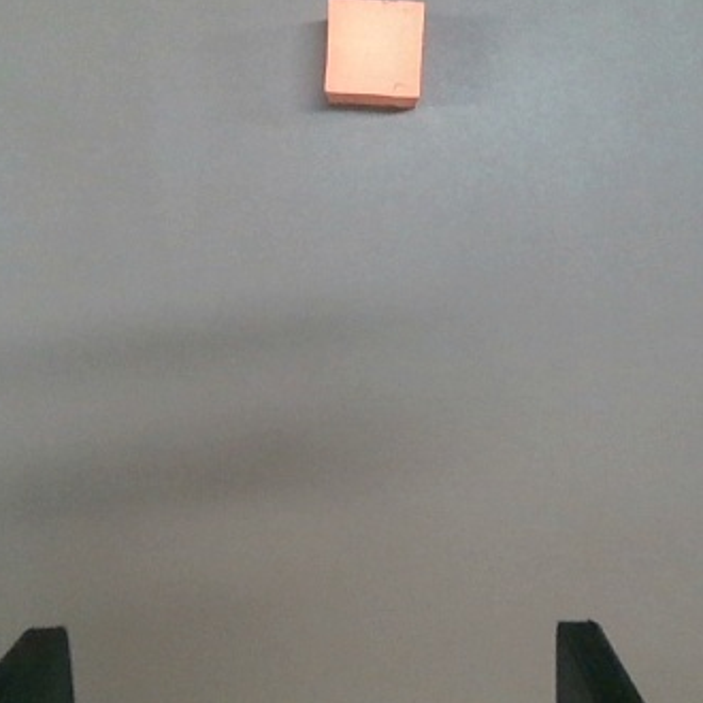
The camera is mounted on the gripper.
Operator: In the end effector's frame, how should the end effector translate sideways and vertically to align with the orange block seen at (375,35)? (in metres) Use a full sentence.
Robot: In the end effector's frame, pointing the fingers straight at the orange block seen at (375,35) calls for a shift of 0.018 metres right and 0.209 metres up.
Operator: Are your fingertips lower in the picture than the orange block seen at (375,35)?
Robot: Yes.
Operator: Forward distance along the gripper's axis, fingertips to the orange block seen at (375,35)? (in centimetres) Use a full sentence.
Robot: The gripper's remaining advance to be level with the orange block seen at (375,35) is 39.0 centimetres.
